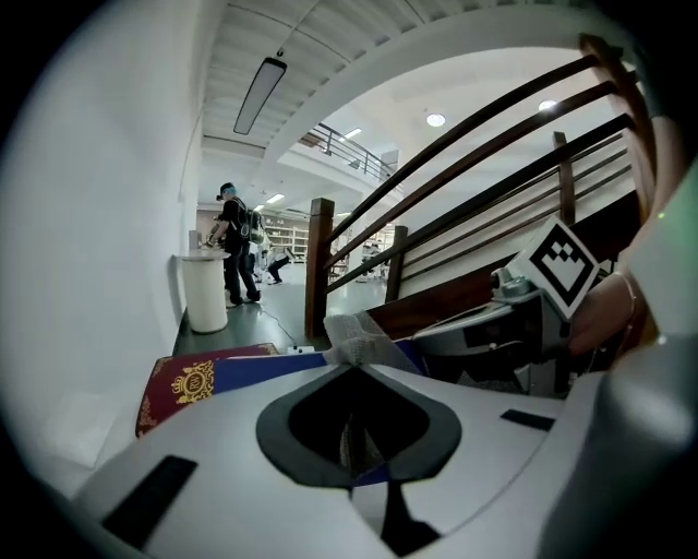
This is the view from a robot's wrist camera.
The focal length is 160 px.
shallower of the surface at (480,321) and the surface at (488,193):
surface at (480,321)
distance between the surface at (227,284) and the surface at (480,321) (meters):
2.53
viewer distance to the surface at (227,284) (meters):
1.91
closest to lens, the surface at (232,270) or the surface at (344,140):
surface at (232,270)
